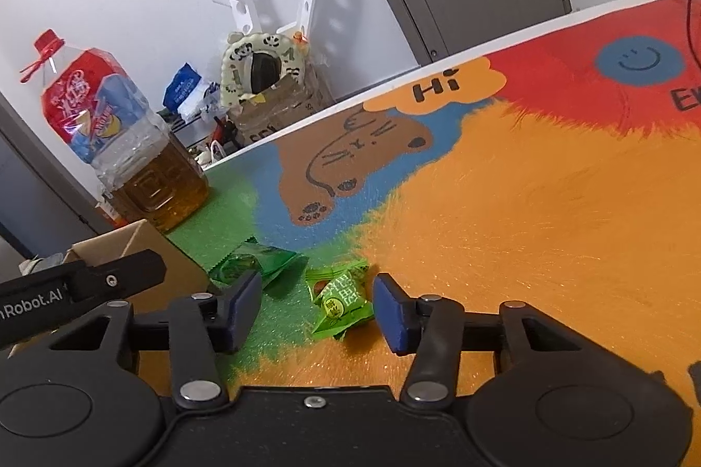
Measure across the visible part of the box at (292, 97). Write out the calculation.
Actual size ≈ 44.8 cm
Endpoints: (236, 125), (324, 82)
Apparent size = √((324 - 236)² + (125 - 82)²) = 98 px
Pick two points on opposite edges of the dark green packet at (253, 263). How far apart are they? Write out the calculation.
Actual size ≈ 3.8 cm
Endpoints: (238, 245), (269, 282)
Apparent size = √((269 - 238)² + (282 - 245)²) = 48 px
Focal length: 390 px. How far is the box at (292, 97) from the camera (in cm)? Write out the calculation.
Depth = focal length · actual size / apparent size = 390 · 44.8 / 98 = 178.3 cm
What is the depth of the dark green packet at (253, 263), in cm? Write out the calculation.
Depth = focal length · actual size / apparent size = 390 · 3.8 / 48 = 30.9 cm
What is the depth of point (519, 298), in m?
0.184
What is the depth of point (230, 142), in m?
1.966
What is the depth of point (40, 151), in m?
2.196
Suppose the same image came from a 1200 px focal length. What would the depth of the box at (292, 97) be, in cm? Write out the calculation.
Depth = focal length · actual size / apparent size = 1200 · 44.8 / 98 = 548.6 cm
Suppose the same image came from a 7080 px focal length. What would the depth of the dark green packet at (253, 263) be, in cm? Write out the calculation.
Depth = focal length · actual size / apparent size = 7080 · 3.8 / 48 = 560.5 cm
